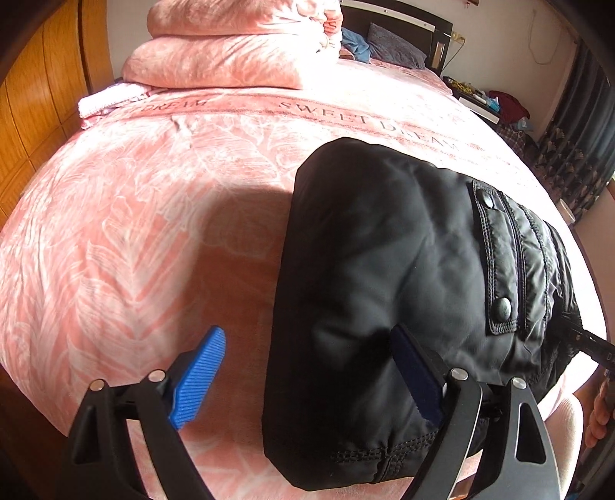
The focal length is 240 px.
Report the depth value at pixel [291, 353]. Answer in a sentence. The camera is separated from pixel [291, 353] by 11.4 cm.
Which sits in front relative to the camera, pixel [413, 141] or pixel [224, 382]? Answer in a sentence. Depth-wise, of pixel [413, 141] and pixel [224, 382], the nearer is pixel [224, 382].
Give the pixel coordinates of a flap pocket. [496, 265]
